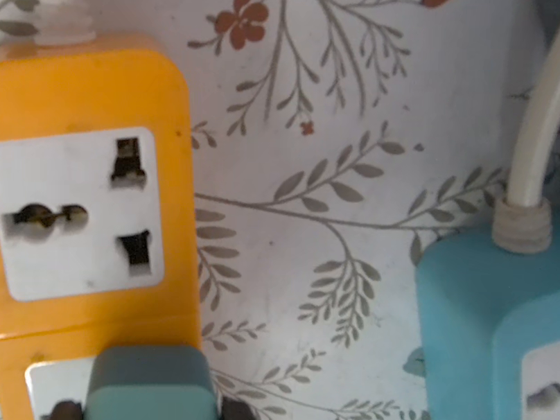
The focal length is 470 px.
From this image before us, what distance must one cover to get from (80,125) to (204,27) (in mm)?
46

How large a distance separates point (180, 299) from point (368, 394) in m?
0.098

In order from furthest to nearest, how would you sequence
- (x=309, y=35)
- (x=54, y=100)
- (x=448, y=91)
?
1. (x=448, y=91)
2. (x=309, y=35)
3. (x=54, y=100)

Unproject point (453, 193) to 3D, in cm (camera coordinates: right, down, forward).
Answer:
(4.8, -0.5, 15.7)

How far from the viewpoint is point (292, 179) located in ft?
0.451

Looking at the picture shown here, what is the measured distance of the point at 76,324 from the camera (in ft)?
0.317

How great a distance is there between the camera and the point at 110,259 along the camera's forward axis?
9.4 centimetres

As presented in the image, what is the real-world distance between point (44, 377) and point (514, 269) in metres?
0.123

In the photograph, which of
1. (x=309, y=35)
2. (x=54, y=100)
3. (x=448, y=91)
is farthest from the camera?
(x=448, y=91)

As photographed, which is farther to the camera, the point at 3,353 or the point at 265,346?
the point at 265,346

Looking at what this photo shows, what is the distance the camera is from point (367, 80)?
134mm

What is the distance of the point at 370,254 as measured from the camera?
0.156 metres

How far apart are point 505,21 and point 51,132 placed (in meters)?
0.122

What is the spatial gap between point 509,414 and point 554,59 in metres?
0.087

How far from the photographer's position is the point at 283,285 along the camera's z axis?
0.150 m

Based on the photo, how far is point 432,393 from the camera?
181mm

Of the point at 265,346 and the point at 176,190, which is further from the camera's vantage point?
the point at 265,346

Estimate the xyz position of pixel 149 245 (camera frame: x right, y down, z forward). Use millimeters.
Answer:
(-28, 7, 96)

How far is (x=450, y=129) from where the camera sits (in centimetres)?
14.8

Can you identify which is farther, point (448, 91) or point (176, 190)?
point (448, 91)

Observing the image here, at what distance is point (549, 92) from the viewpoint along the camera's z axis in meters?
0.129

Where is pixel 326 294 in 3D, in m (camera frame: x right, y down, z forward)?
(0.012, 0.024, 0.156)

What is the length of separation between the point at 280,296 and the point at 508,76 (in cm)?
8.6
